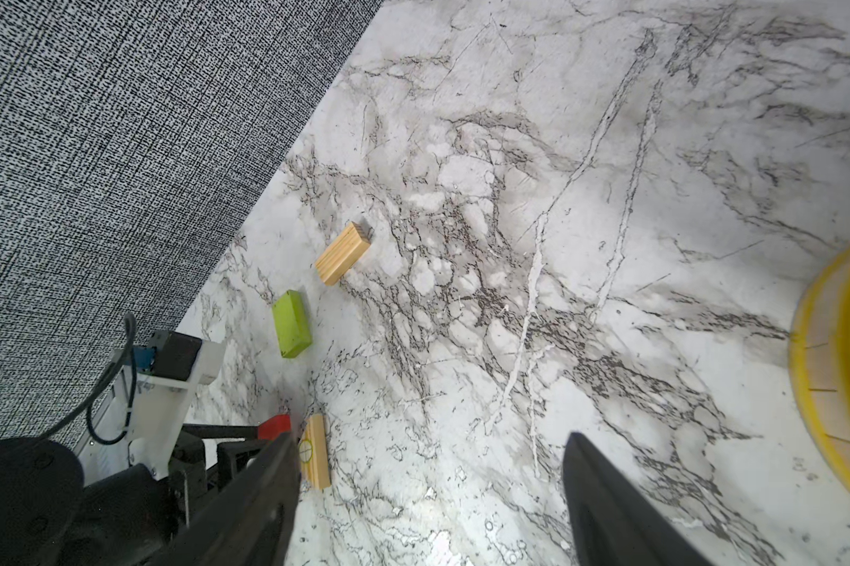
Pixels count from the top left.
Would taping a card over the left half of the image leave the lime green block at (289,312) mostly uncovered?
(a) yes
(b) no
b
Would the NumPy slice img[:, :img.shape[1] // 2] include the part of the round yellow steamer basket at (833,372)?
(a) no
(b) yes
a
